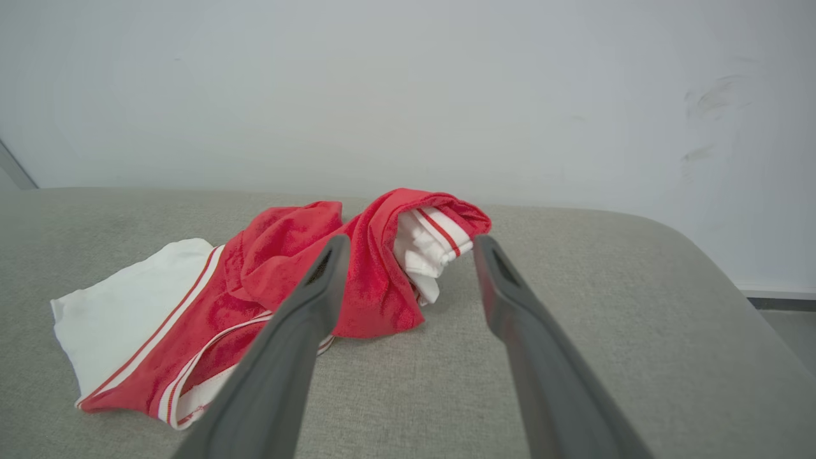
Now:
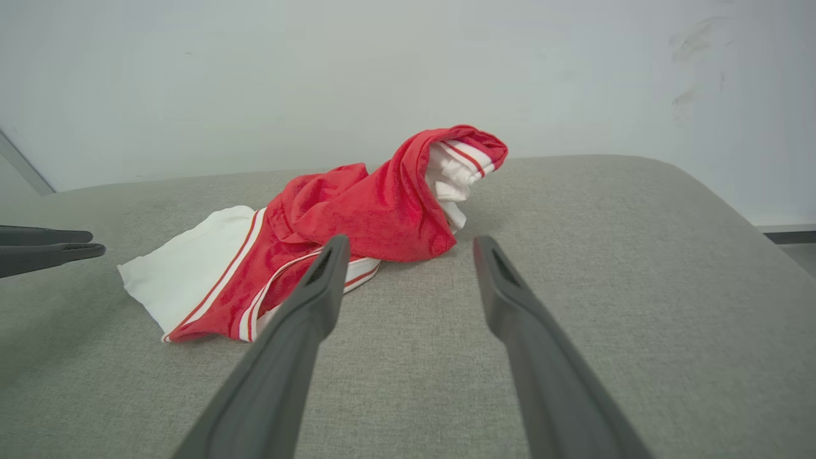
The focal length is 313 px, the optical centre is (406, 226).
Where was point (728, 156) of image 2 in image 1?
[736, 218]
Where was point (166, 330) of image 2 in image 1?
[83, 392]
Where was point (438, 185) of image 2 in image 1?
[409, 255]
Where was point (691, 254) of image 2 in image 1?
[692, 355]
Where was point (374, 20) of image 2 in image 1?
[373, 45]
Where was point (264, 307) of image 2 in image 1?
[191, 381]
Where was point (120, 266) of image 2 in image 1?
[54, 301]
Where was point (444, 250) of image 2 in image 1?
[411, 327]
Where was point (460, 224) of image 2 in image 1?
[432, 298]
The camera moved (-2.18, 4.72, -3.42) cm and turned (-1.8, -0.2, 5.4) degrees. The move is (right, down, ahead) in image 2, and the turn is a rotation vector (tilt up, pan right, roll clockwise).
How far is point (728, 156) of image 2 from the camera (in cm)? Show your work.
In image 1: (736, 218)
Lens distortion: too large to triangulate
Depth ~ 57.8 cm
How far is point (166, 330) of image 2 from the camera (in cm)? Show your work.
In image 1: (83, 392)
Lens distortion: too large to triangulate
Depth ~ 24.4 cm
